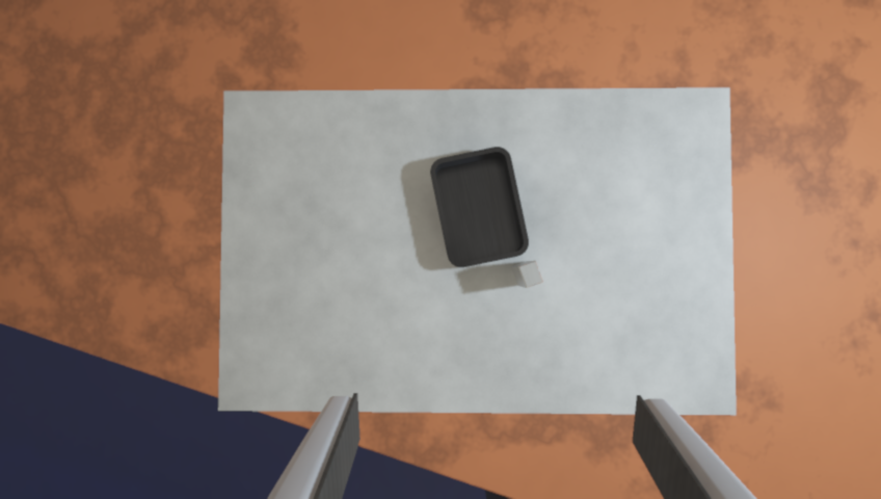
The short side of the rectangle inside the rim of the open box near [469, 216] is 2.4 inches.
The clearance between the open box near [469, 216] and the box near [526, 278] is 0.3 inches.
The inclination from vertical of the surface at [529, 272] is 90°.
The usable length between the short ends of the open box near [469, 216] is 3.4 inches.
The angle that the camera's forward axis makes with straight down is 2°.
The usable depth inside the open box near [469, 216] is 0.8 inches.
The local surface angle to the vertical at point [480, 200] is 90°.
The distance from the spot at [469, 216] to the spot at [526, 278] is 3.3 inches.
